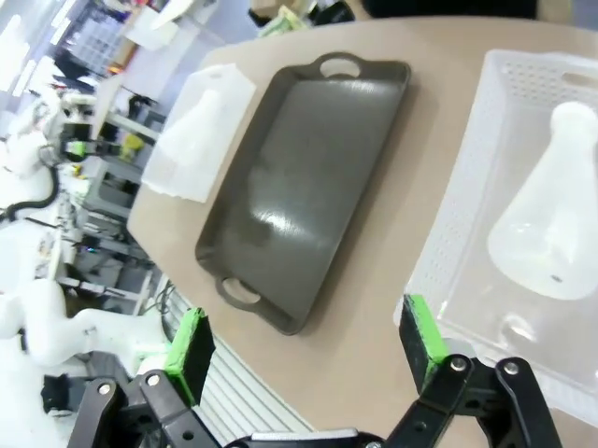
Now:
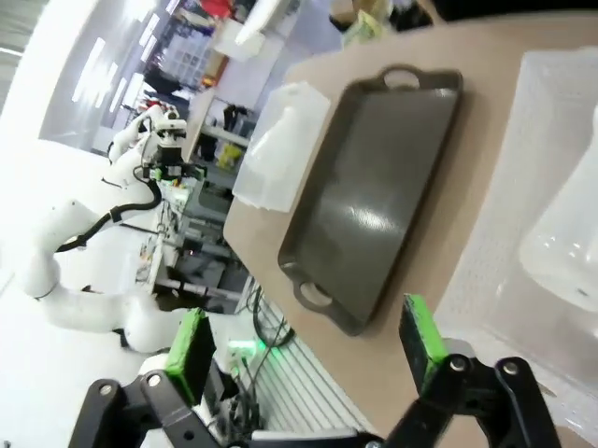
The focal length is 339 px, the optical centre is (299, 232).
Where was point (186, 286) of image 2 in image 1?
[84, 284]
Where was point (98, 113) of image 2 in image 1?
[5, 97]
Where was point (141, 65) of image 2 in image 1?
[51, 48]
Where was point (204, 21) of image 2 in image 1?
[120, 6]
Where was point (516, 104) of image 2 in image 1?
[481, 96]
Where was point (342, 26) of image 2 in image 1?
[261, 20]
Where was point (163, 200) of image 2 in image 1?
[63, 191]
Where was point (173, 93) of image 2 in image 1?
[80, 79]
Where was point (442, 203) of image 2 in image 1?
[385, 193]
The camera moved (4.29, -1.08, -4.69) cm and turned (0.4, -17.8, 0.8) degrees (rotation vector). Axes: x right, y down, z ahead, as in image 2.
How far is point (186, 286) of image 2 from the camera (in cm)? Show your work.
Match in image 1: (84, 284)
Lens distortion: too large to triangulate
Estimated depth ≈ 258.5 cm
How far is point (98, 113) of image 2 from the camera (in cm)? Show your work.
Match in image 1: (5, 97)
Lens distortion: too large to triangulate
Estimated depth ≈ 486.2 cm
